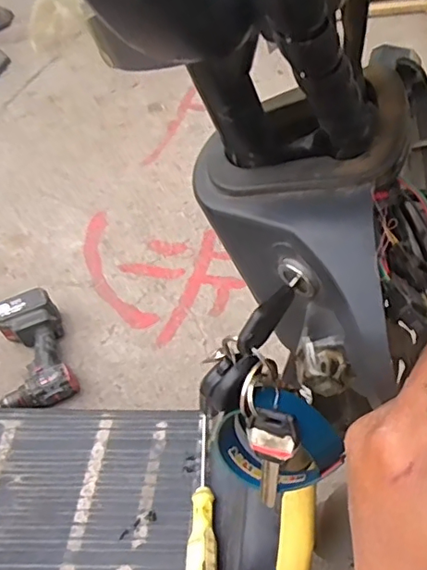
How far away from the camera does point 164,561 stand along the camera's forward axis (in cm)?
52.9

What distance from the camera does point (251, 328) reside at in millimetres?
212

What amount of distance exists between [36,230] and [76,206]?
0.12 metres

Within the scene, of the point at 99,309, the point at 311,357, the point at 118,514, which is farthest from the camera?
the point at 99,309

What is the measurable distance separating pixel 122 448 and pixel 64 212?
941 mm

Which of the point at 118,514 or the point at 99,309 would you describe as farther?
the point at 99,309

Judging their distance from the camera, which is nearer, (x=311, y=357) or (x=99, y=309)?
(x=311, y=357)

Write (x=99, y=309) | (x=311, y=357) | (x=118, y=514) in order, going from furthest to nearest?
(x=99, y=309) > (x=118, y=514) > (x=311, y=357)

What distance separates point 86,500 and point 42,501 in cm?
5.1

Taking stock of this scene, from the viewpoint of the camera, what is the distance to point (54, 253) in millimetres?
1357

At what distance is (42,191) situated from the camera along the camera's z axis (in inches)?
59.20

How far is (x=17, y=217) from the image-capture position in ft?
4.77

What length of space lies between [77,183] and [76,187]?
0.01 metres

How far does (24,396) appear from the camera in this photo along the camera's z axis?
3.406ft

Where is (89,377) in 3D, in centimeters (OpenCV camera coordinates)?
(-24.1, 19.2, 109.5)

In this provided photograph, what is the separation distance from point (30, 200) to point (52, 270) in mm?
267

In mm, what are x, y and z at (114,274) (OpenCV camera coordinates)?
(-219, -13, 1295)

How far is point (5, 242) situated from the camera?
139.8 cm

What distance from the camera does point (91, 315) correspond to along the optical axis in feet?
3.96

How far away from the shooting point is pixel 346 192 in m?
0.21

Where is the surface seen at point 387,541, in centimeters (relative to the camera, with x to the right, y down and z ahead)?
(6.0, 8.9, 17.0)

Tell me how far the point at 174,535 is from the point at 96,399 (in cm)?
54.1
